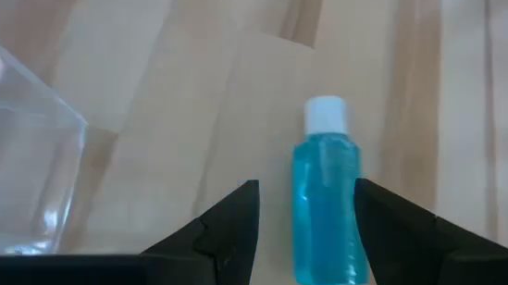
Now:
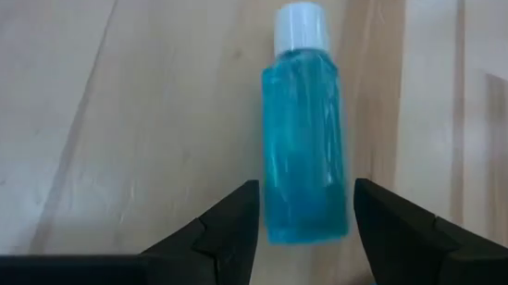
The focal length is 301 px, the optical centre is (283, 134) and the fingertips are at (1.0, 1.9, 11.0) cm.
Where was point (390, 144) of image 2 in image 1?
[432, 193]
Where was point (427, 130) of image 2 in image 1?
[463, 179]
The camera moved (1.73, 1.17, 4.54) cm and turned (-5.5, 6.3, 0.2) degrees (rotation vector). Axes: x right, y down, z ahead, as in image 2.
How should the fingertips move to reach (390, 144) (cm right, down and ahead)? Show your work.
In image 1: (432, 193)
Lens distortion: small
Without the rotation = (432, 193) rotated by (5.5, -6.3, -0.2) degrees = (391, 161)
Disparity in y = 161 − 144 = 17 px
Pixels from centre = 161 − 134 = 27 px
Depth = (focal length × move down − pixels from centre × move ahead) ÷ disparity = (301 × 1.17 − 27 × 4.54) ÷ 17 = (352.17 − 122.58) ÷ 17 = 229.59 ÷ 17 = 13.5 cm
Right of the camera = (x − centre x) × depth ÷ focal length = (390 − 283) × 13.5 ÷ 301 = 4.8 cm
Down from the camera = (y − centre y) × depth ÷ focal length = (144 − 134) × 13.5 ÷ 301 = 0.4 cm
From the fingertips = (right, down, depth) − fingertips = (4.8, 0.4, 13.5) − (1.0, 1.9, 11.0) = (3.8, -1.5, 2.5) cm
Between the fingers? no
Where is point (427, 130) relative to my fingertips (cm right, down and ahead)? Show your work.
In image 1: (463, 179)
Lens distortion: small
Without the rotation = (463, 179) rotated by (5.5, -6.3, -0.2) degrees = (419, 148)
Disparity in y = 148 − 130 = 18 px
Pixels from centre = 148 − 134 = 14 px
Depth = (focal length × move down − pixels from centre × move ahead) ÷ disparity = (301 × 1.17 − 14 × 4.54) ÷ 18 = (352.17 − 63.56) ÷ 18 = 288.61 ÷ 18 = 16.0 cm
Right of the camera = (x − centre x) × depth ÷ focal length = (427 − 283) × 16.0 ÷ 301 = 7.7 cm
Down from the camera = (y − centre y) × depth ÷ focal length = (130 − 134) × 16.0 ÷ 301 = -0.2 cm
From the fingertips = (right, down, depth) − fingertips = (7.7, -0.2, 16.0) − (1.0, 1.9, 11.0) = (6.7, -2.1, 5.0) cm
Between the fingers? no
